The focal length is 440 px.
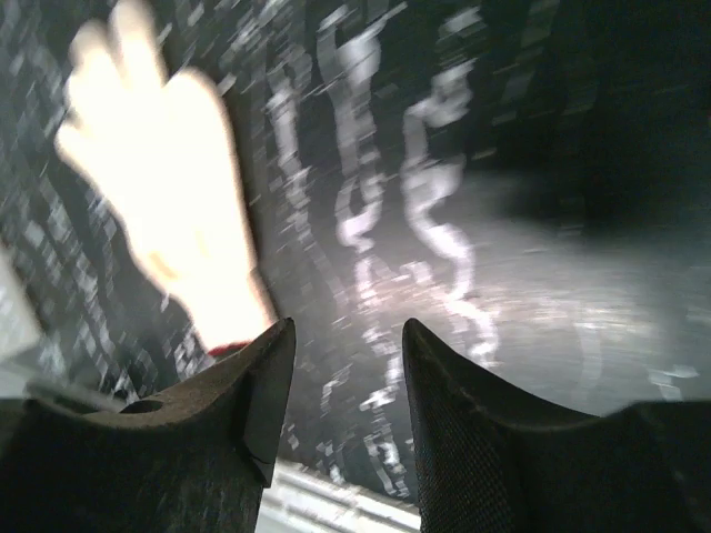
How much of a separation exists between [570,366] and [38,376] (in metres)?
0.597

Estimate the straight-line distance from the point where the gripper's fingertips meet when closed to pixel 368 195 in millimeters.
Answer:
79

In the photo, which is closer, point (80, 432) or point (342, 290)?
point (80, 432)

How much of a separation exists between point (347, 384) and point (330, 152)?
13.4 cm

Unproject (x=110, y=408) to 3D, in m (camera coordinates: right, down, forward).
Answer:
(-0.253, 0.141, 0.444)

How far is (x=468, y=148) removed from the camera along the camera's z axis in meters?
0.174

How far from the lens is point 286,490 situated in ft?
1.092

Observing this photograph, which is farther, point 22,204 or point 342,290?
point 22,204

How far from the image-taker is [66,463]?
36mm

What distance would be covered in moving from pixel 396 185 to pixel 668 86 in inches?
4.04

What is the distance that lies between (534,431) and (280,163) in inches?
8.05

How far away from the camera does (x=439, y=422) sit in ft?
0.274

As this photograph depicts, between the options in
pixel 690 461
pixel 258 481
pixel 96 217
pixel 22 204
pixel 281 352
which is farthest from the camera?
pixel 22 204

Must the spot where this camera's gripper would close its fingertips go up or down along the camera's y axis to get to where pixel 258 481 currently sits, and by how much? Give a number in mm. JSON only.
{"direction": "down", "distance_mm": 25}

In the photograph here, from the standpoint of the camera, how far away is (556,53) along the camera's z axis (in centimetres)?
14.8

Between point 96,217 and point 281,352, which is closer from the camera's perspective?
point 281,352

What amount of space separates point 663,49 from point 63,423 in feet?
0.573

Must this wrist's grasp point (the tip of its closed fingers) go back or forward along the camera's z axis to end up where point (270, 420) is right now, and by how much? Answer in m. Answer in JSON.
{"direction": "back", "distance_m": 0.045}

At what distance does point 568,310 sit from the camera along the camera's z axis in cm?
17.6

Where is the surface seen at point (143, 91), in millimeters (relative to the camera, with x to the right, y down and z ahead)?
(-123, -104, 250)

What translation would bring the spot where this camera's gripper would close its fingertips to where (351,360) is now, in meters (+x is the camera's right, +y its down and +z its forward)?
(0.000, 0.031, 0.099)

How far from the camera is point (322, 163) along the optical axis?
0.212 meters

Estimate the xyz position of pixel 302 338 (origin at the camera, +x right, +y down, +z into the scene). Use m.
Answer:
(-0.032, 0.040, 0.263)

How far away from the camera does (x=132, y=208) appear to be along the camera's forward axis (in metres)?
0.296

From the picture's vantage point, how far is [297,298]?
253 millimetres

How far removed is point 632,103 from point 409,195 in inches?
3.47

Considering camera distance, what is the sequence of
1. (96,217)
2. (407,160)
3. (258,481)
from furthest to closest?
(96,217)
(407,160)
(258,481)
